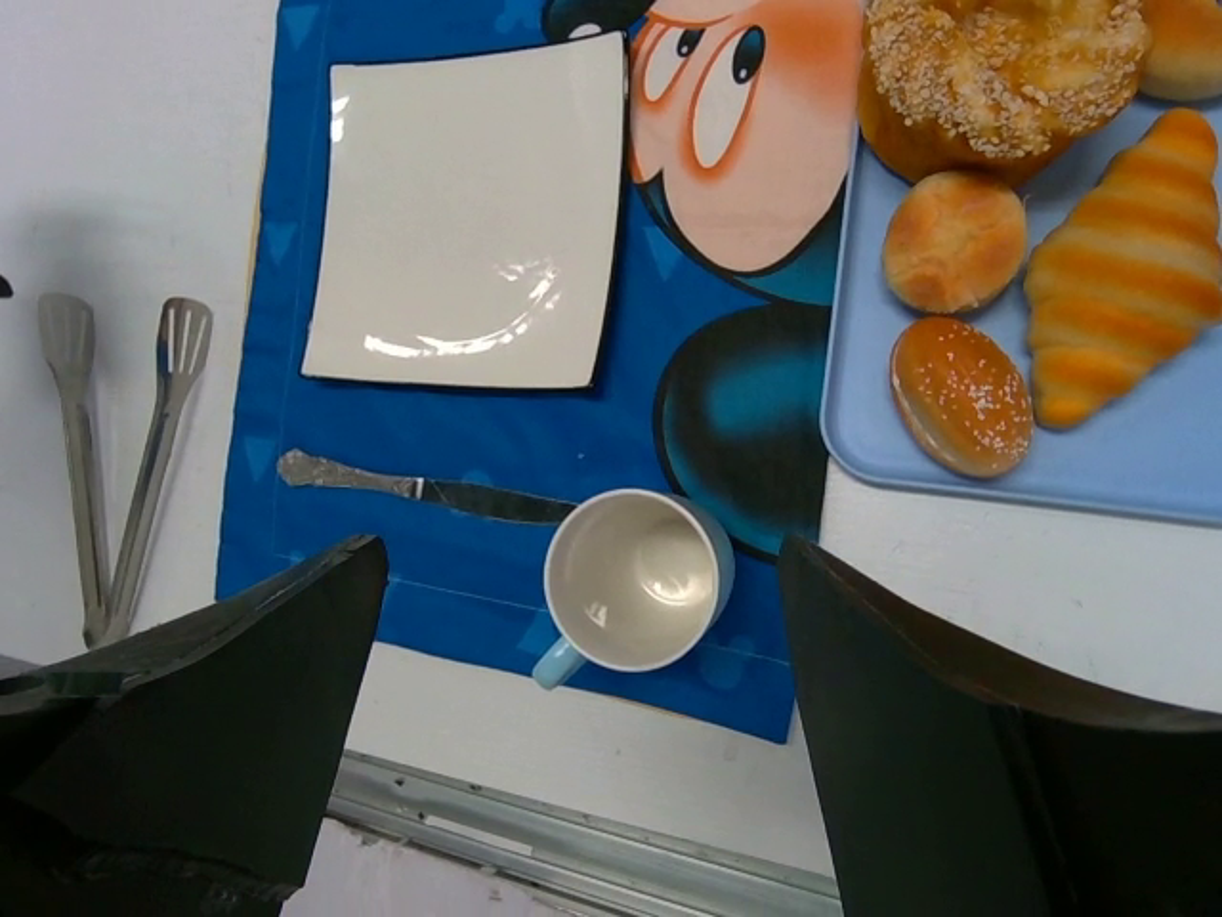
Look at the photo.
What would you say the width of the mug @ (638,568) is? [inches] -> Approximately 3.3 inches.
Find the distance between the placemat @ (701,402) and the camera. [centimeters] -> I'd estimate 43.3 centimeters.
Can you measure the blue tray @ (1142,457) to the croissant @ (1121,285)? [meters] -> About 0.090 meters.
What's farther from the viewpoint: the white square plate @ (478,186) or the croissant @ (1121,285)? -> The white square plate, it's more distant.
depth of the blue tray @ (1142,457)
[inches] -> 14.3 inches.
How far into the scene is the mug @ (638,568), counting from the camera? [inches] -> Depth: 16.6 inches.
